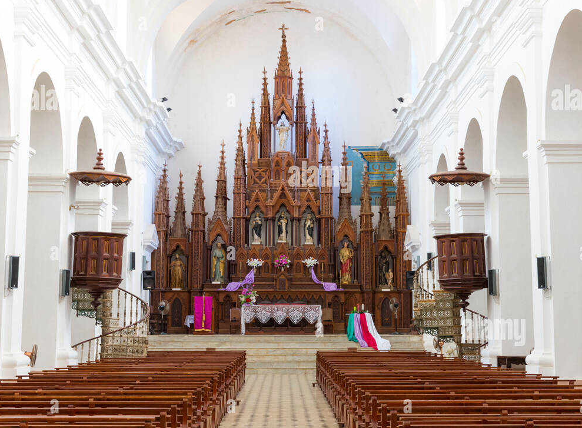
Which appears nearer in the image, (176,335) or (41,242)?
(41,242)

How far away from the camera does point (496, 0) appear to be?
40.2 feet

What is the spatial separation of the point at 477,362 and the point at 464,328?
3.15 meters

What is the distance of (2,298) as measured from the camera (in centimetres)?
997

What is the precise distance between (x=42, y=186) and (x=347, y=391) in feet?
22.2

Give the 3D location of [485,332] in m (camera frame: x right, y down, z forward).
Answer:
(3.34, 2.03, 14.10)

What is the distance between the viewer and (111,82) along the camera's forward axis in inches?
638

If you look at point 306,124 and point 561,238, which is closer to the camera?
point 561,238

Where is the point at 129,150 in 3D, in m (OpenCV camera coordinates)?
(-3.63, -1.43, 18.77)

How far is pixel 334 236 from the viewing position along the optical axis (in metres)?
22.2

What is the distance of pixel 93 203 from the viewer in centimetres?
1500

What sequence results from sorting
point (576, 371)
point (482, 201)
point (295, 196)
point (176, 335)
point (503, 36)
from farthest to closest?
point (295, 196) > point (176, 335) > point (482, 201) > point (503, 36) > point (576, 371)

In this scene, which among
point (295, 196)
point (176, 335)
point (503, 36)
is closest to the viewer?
point (503, 36)

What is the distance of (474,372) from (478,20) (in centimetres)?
644

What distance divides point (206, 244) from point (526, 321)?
11.4 m

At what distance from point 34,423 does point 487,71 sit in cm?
1013

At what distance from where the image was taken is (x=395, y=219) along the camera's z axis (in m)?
22.2

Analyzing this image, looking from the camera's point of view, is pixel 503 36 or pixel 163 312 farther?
pixel 163 312

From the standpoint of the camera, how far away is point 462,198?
14805 mm

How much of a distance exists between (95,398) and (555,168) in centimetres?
662

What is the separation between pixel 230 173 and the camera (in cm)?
2386

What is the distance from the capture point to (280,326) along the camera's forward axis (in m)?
20.6

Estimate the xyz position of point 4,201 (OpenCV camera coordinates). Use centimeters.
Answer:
(-346, -15, 1014)
